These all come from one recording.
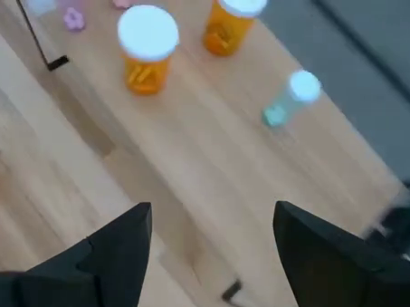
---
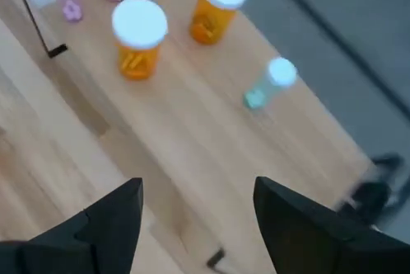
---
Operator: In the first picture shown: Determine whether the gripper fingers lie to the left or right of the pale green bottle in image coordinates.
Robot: Left.
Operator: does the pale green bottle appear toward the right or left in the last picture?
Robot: Right.
